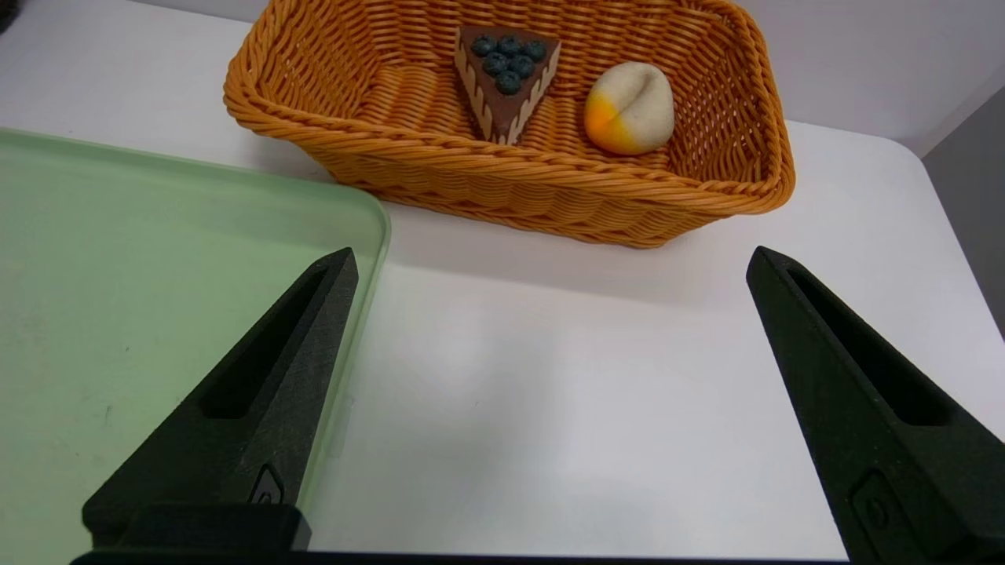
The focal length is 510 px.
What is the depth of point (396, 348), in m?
0.280
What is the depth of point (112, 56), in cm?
37.3
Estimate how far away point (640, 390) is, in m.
0.284
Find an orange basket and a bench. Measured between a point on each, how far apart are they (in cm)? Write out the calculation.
Orange basket: at (550, 173), depth ≈ 24.6 cm
Bench: at (502, 392), depth ≈ 27.4 cm
Gap across the image ≈ 11.4 cm
Depth gap = 27.4 - 24.6 = 2.8 cm
Distance = sqrt(gap across the image^2 + depth gap^2) = sqrt(11.4^2 + 2.8^2) = 11.7 cm
